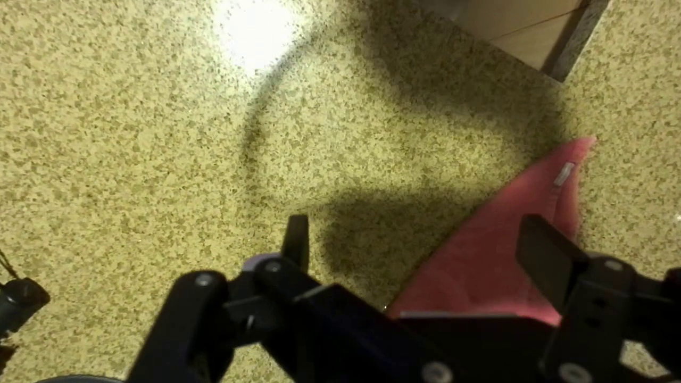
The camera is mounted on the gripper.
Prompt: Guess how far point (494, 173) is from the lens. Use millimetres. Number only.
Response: 446

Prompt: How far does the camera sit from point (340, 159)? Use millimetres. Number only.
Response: 428

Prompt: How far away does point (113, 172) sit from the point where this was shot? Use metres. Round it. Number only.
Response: 0.41

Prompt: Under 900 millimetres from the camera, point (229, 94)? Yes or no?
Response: Yes.

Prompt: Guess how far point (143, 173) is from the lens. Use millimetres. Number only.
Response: 413

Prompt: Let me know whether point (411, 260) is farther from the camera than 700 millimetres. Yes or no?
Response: No.

